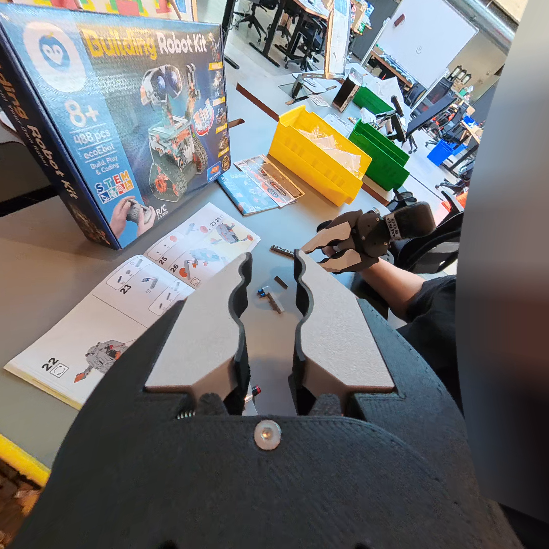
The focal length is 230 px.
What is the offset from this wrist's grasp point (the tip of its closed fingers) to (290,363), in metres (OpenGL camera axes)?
(0.026, -0.156, -0.212)

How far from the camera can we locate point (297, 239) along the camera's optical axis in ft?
1.758

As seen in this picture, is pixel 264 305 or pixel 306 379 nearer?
pixel 306 379

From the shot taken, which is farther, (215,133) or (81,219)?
(215,133)

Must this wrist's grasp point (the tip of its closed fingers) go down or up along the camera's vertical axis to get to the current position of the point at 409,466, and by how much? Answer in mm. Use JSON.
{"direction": "down", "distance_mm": 52}

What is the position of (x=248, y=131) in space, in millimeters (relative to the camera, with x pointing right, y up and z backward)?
(-79, 432, -695)

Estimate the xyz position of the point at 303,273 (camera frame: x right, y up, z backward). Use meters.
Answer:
(0.014, 0.000, -0.111)

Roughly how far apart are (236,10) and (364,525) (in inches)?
238.99

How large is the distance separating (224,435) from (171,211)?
0.398 metres

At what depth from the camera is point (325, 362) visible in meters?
0.069

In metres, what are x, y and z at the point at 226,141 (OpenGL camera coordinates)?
(-0.098, 0.273, -0.474)

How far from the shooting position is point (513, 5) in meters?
3.973

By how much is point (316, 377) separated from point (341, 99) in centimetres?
159.6

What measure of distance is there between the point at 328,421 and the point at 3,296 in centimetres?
37.2

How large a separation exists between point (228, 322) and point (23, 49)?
0.915ft

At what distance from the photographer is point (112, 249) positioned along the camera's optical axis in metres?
0.333

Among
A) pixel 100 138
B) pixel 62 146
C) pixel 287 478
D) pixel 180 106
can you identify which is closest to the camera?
pixel 287 478

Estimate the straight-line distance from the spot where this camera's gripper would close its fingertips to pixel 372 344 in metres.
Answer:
0.092

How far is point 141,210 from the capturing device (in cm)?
32.7

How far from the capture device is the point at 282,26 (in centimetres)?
467.4

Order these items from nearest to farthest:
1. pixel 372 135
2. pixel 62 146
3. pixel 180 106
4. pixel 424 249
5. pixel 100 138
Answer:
pixel 62 146
pixel 100 138
pixel 180 106
pixel 372 135
pixel 424 249

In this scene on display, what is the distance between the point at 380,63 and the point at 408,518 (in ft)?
14.726

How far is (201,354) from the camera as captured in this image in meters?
0.072

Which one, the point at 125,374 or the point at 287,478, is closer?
the point at 287,478

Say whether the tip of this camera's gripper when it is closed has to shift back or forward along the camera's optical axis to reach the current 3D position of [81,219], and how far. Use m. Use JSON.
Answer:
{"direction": "forward", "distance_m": 0.139}

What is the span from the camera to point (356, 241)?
36.8 centimetres

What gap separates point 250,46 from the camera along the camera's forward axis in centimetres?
367.2
